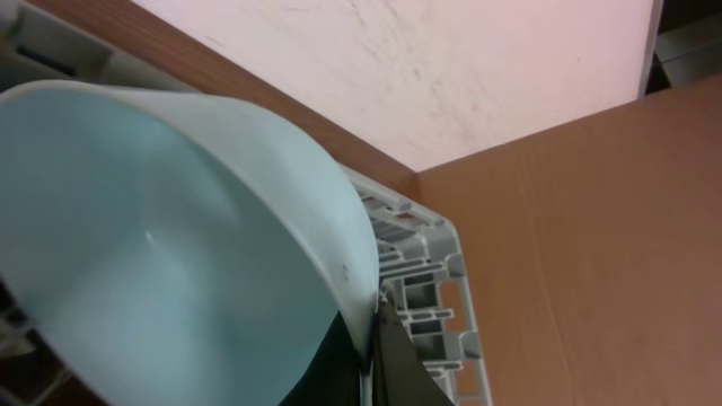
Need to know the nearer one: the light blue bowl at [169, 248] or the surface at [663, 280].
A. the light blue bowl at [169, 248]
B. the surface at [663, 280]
A
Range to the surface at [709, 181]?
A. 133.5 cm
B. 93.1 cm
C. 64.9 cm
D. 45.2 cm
D
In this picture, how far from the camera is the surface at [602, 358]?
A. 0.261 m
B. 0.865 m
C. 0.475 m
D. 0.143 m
C
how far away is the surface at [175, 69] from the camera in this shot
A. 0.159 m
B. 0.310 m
B
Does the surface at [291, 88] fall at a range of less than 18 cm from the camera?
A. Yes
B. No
B
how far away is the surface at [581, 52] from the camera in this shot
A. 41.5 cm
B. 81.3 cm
A
